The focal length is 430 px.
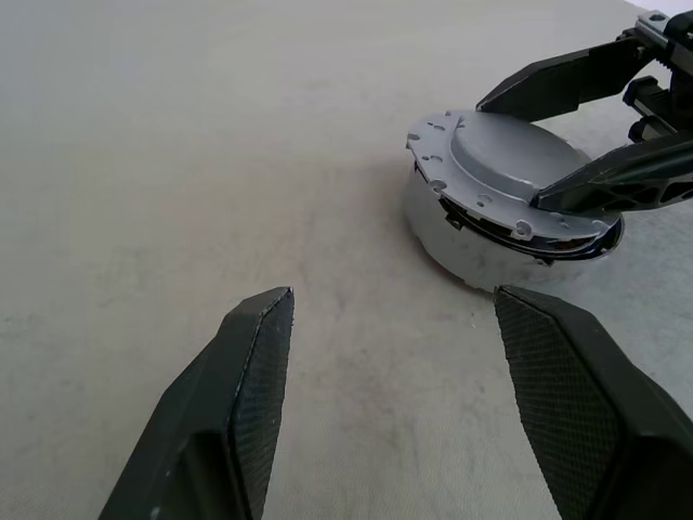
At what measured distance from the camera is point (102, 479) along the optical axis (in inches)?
4.73

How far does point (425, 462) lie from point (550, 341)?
0.275ft

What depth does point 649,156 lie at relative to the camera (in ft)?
0.485

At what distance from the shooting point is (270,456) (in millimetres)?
76

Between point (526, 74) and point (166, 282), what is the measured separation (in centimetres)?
18.4

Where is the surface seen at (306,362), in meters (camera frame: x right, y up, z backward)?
(-0.015, -0.036, -0.157)

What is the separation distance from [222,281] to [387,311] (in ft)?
0.227

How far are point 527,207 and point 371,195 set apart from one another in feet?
0.274

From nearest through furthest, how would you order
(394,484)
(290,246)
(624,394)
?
1. (624,394)
2. (394,484)
3. (290,246)

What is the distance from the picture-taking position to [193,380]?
0.065 m

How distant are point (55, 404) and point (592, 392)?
147 millimetres

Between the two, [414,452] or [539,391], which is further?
[414,452]

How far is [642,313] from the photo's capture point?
20.4cm

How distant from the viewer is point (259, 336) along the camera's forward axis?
0.240 feet

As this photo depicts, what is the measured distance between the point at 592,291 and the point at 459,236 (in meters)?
0.084

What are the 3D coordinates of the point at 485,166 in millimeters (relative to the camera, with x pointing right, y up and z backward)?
(57, 40, -176)

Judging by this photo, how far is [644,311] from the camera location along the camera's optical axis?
0.673 feet

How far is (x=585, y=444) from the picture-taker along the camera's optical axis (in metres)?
0.065

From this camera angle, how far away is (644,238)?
24.3 cm

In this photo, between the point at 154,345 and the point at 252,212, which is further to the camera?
the point at 252,212

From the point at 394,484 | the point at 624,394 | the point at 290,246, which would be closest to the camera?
the point at 624,394

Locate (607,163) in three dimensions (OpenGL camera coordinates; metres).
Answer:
(0.096, 0.037, -0.157)

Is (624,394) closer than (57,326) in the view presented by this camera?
Yes
